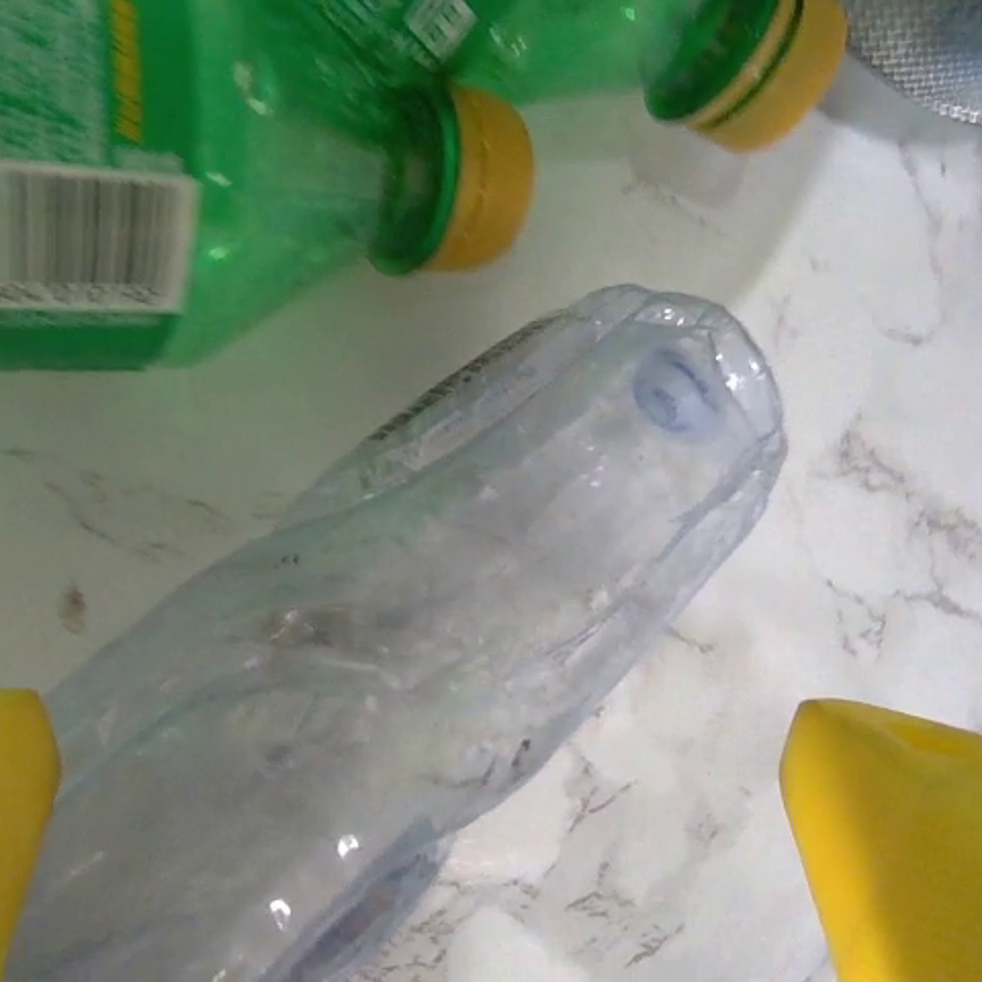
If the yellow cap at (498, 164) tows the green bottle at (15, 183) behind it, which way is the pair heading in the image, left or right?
Right.
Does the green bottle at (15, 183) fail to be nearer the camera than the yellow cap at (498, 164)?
No.
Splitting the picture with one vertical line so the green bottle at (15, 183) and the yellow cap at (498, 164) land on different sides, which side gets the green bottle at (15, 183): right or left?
Left.
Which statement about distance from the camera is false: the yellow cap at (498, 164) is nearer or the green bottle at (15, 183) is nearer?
The yellow cap is nearer.
